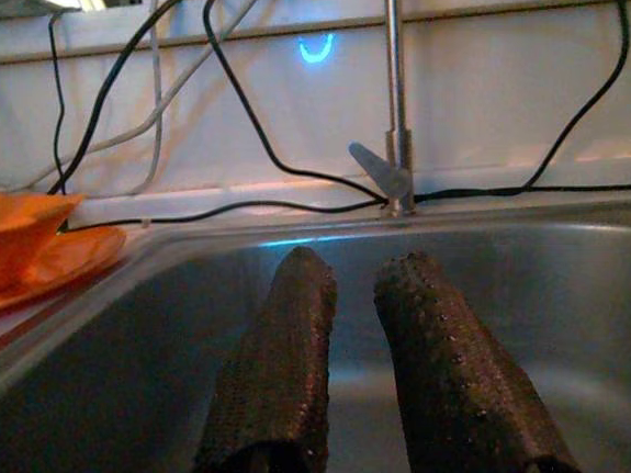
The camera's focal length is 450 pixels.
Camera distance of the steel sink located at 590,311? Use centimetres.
39.7 centimetres or so.
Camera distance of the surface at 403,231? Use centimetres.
42.8 centimetres or so.
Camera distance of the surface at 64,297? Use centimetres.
32.8 centimetres or so.
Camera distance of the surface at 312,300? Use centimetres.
8.1 centimetres or so.
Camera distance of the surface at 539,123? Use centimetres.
47.9 centimetres or so.
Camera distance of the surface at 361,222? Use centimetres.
44.9 centimetres or so.
